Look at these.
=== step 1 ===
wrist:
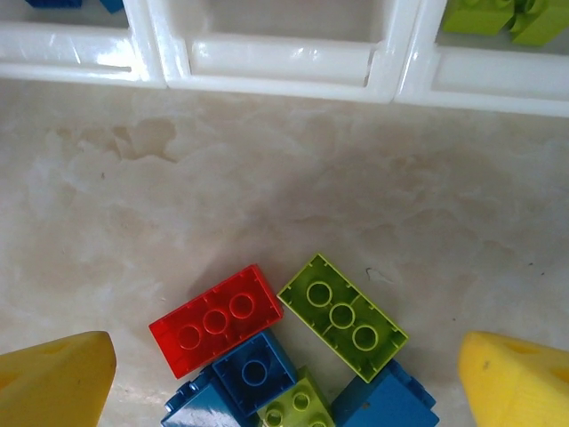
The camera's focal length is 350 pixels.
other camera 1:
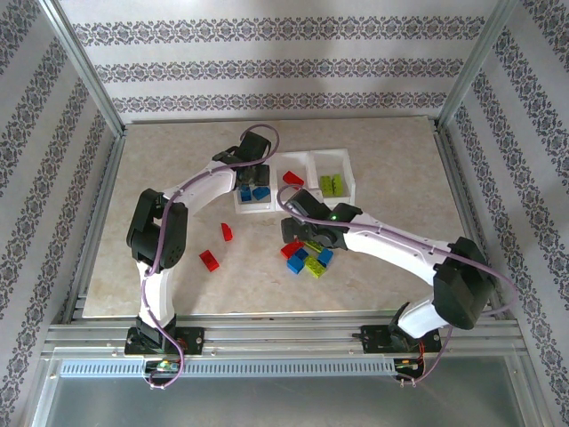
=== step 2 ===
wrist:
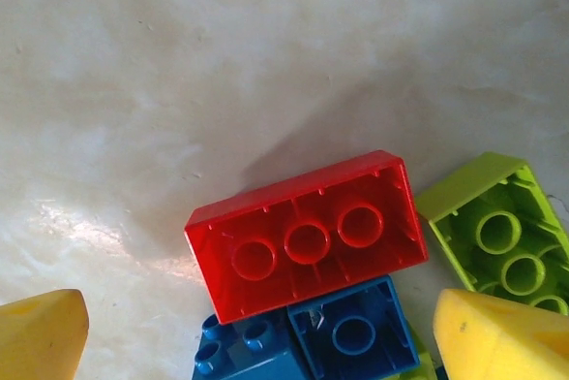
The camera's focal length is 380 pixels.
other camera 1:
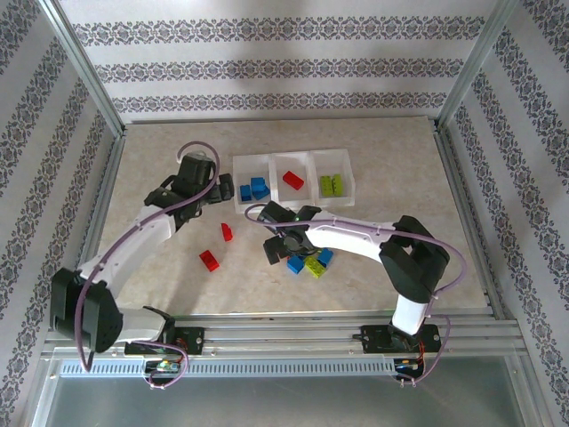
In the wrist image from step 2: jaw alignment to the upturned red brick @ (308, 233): right: 14 mm, then up: 6 mm
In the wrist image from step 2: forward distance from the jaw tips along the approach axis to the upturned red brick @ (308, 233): 23 mm
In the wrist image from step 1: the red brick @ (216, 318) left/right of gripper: left
